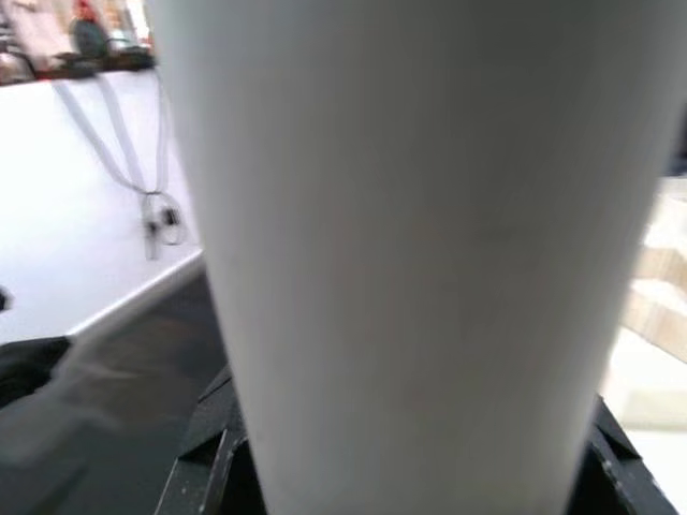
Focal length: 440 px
Estimate depth: the spot at pixel (524, 167). Reply in plain English.
Approximately 4.1 centimetres.

Kindly provide the distance between the white tube seen at (420, 248) and the spot at pixel (507, 75). Reply in plain English. Don't guess: give "N/A" if it isn't shown.
Estimated: 1.8 centimetres.

